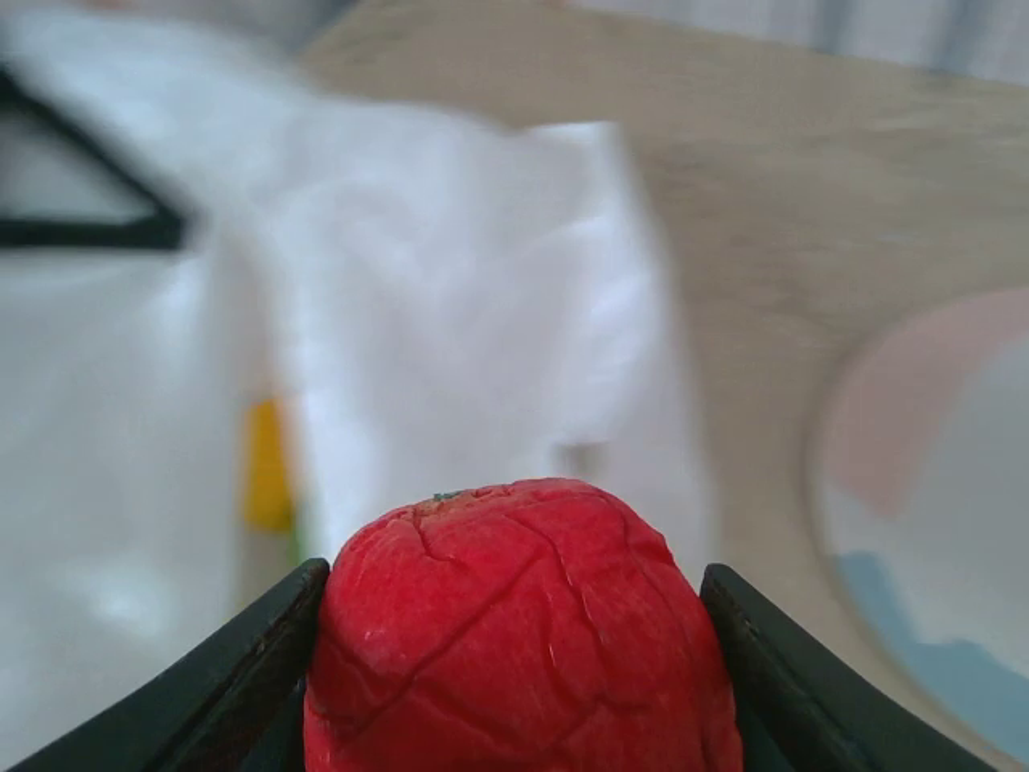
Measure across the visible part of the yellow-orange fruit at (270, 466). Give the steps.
Actual size: about 2.1 cm
Edge pixels: (245, 466), (285, 466)
Size in the image = 285 - 245 = 40 px
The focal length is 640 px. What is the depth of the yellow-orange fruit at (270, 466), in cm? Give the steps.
Depth = focal length * actual size / size in the image = 640 * 2.1 / 40 = 33.6 cm
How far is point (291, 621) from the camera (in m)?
0.076
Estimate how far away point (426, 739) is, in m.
0.066
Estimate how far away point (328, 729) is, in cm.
7.3
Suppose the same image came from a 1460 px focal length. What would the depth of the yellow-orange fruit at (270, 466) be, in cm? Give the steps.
Depth = focal length * actual size / size in the image = 1460 * 2.1 / 40 = 76.7 cm
